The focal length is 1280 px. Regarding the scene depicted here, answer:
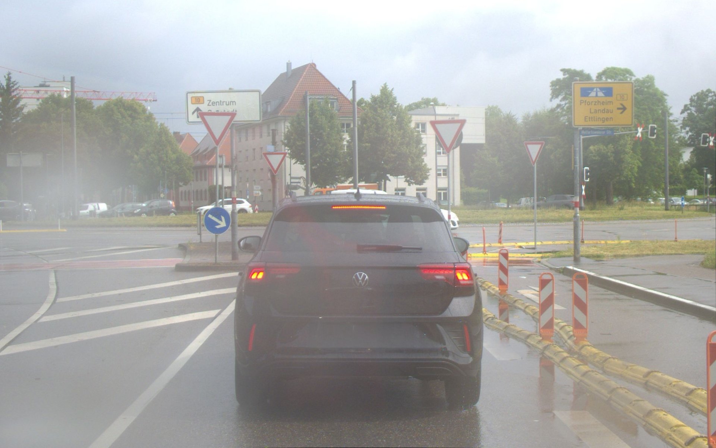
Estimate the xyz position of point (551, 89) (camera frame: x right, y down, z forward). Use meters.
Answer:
(4.79, -3.29, 31.61)

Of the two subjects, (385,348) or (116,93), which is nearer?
(385,348)

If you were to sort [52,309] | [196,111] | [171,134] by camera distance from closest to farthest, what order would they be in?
[52,309]
[171,134]
[196,111]

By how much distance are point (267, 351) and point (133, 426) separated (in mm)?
1039

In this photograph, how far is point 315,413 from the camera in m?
8.59

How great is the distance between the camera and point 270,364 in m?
8.54

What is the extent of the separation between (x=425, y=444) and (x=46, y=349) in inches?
253

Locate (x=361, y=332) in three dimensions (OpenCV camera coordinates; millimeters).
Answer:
(22, 716, 8529)

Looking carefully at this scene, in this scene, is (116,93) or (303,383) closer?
(303,383)

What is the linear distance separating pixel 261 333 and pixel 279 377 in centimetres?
32

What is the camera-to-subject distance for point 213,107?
31.2m

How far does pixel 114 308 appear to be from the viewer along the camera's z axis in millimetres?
18233

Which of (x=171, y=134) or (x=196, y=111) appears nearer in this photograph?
(x=171, y=134)

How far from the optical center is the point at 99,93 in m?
30.7

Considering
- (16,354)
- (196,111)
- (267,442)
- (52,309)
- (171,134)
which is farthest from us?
(196,111)

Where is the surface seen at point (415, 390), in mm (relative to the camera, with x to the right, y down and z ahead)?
(385, 1113, 8627)

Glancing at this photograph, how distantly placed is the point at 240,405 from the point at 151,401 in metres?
1.23

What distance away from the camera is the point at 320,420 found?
8510mm

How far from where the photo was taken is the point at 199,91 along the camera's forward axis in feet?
102

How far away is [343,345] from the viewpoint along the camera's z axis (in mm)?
8453

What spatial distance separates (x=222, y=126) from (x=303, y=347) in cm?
1904

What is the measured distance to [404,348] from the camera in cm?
865

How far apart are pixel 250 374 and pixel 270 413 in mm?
313
